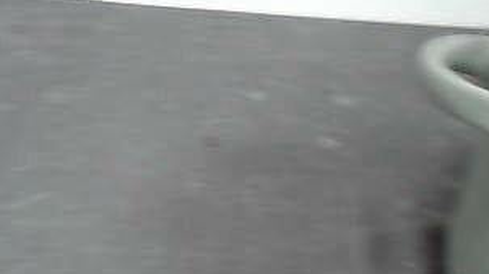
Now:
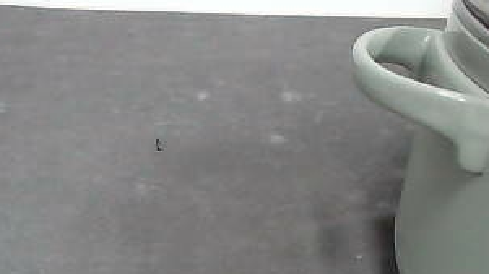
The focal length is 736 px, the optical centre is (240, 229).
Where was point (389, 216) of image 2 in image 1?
[439, 225]
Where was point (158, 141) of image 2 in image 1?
[209, 139]
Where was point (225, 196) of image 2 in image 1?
[274, 197]
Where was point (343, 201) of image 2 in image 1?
[394, 208]
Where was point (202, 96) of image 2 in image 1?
[255, 96]
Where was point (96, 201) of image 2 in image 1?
[146, 195]
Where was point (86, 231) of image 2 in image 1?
[135, 224]
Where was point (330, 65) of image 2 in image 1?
[386, 71]
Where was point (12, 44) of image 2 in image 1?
[71, 35]
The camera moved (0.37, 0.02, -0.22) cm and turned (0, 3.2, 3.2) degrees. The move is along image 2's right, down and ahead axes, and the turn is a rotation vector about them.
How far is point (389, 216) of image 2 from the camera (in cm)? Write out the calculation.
Match in image 1: (439, 225)
Lens distortion: small
With the camera's turn undone = (439, 225) rotated by (0, -3.2, -3.2) degrees = (395, 215)
Parallax in x = 395 - 389 = 6 px, too small to triangulate
Depth by eye ≈ 40.8 cm
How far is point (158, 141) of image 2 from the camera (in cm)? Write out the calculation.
Match in image 1: (209, 139)
Lens distortion: small
With the camera's turn undone = (209, 139) rotated by (0, -3.2, -3.2) degrees = (163, 142)
Parallax in x = 163 - 158 = 5 px, too small to triangulate
Depth by eye ≈ 47.6 cm
